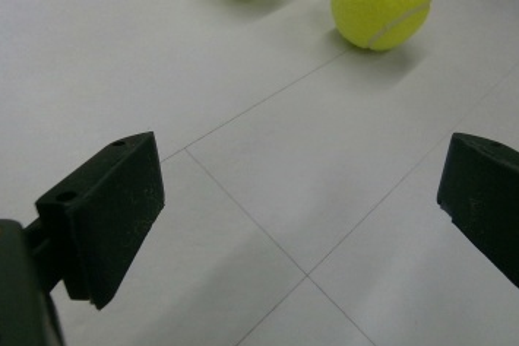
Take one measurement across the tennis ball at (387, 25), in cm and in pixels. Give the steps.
Physical size ~ 5.3 cm
Edges: (336, 25), (420, 25)
Size in the image = 420 - 336 = 84 px
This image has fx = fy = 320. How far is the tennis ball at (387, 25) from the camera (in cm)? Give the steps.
Depth = focal length * physical size / size in the image = 320 * 5.3 / 84 = 20.2 cm
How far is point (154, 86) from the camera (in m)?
0.197
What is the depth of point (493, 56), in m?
0.241
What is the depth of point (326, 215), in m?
0.154
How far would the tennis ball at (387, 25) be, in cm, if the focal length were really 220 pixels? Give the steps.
Depth = focal length * physical size / size in the image = 220 * 5.3 / 84 = 13.9 cm
